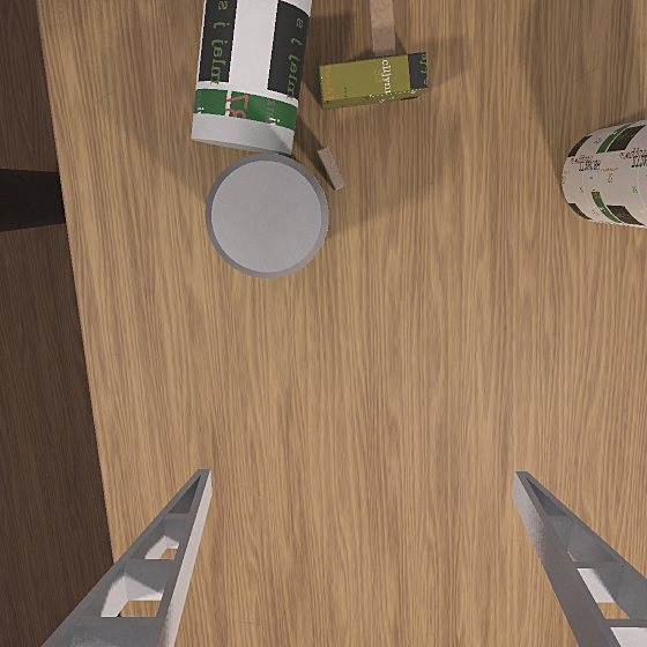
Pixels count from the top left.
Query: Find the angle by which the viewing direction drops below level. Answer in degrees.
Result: around 77 deg
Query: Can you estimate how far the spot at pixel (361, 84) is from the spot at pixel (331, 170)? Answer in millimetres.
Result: around 55 millimetres
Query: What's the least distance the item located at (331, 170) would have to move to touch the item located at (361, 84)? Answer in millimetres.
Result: around 27 millimetres
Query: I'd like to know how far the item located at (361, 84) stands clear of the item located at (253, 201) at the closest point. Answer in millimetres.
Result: around 42 millimetres
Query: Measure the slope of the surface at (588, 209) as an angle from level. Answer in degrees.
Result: around 90 deg
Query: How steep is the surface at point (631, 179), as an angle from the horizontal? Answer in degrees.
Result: around 90 deg
